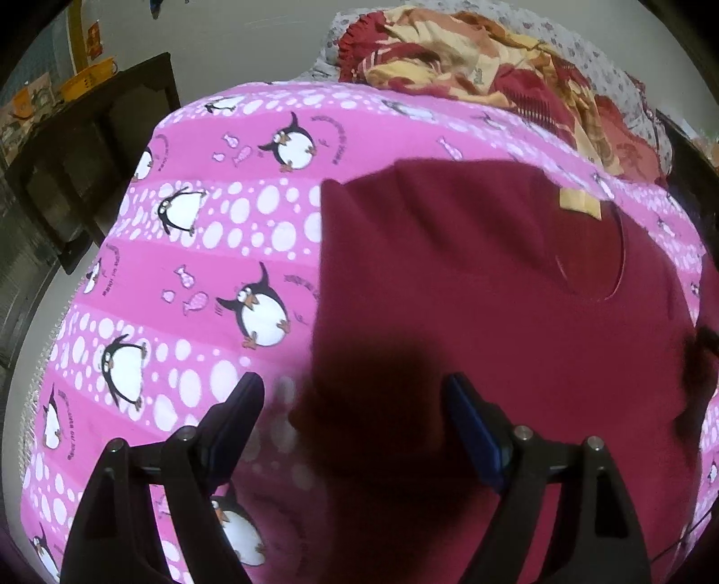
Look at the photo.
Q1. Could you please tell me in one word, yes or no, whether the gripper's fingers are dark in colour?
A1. Yes

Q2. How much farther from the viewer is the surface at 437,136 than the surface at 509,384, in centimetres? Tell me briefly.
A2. The surface at 437,136 is farther by 5.8cm.

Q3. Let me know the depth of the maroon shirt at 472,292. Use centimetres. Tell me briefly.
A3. It's roughly 15.2cm from the lens.

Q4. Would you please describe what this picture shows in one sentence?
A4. A maroon shirt lies spread out on a pink sheet printed with penguins, with a dark two-fingered gripper in the foreground and crumpled patterned fabric behind.

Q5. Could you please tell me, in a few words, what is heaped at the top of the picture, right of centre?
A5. A crumpled red, orange and yellow patterned cloth

